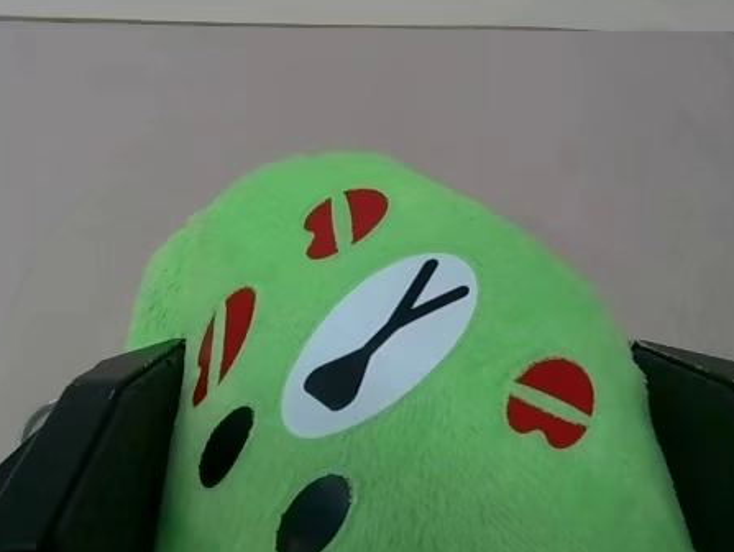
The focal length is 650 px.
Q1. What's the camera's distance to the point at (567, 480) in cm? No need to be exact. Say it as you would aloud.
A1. seven centimetres

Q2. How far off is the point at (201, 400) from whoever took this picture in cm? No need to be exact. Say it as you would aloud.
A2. nine centimetres

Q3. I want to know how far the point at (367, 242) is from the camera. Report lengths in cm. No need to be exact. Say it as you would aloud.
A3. ten centimetres

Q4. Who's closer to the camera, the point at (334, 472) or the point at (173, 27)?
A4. the point at (334, 472)

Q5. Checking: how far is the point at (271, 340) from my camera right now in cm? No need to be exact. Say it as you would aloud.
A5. nine centimetres

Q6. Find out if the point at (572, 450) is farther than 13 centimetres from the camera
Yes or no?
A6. no

